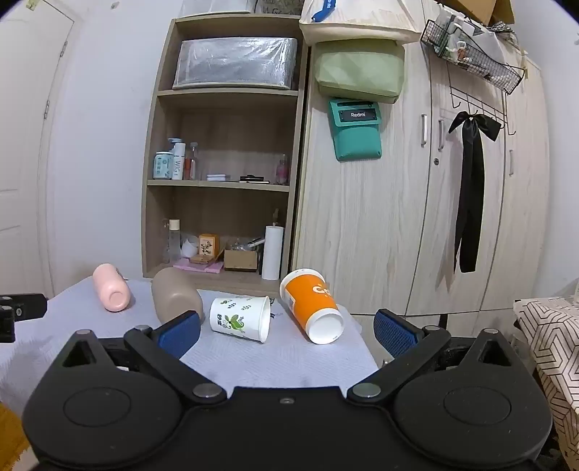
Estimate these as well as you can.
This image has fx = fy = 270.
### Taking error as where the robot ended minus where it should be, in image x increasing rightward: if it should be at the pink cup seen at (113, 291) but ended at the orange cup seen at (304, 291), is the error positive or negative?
positive

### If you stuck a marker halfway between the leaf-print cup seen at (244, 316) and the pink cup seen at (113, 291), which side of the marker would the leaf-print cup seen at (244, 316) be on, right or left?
right

